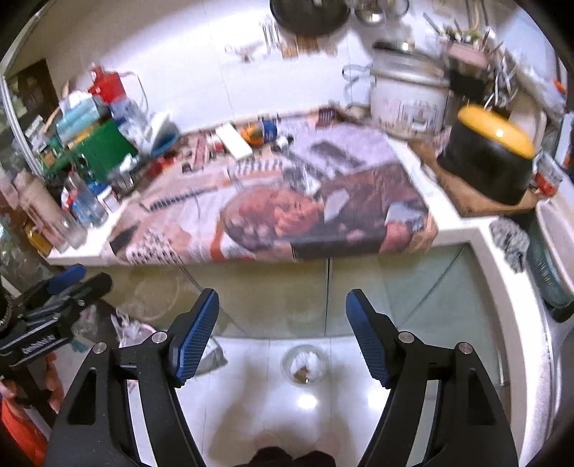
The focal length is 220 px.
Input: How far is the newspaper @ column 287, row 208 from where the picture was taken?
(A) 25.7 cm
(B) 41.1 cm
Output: B
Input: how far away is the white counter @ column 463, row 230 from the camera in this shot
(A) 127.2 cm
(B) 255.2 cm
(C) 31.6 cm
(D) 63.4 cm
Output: C
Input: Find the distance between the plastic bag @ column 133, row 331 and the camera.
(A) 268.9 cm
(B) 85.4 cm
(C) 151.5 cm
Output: B
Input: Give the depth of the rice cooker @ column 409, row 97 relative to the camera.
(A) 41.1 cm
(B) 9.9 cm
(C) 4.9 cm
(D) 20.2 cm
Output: A
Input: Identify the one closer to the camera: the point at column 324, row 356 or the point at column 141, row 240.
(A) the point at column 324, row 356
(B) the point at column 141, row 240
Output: B
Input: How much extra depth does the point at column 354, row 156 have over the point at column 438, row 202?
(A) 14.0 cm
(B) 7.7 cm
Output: A
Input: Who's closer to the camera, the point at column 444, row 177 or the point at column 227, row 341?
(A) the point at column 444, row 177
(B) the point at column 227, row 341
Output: A
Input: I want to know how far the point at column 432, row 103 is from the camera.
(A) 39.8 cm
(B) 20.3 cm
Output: A
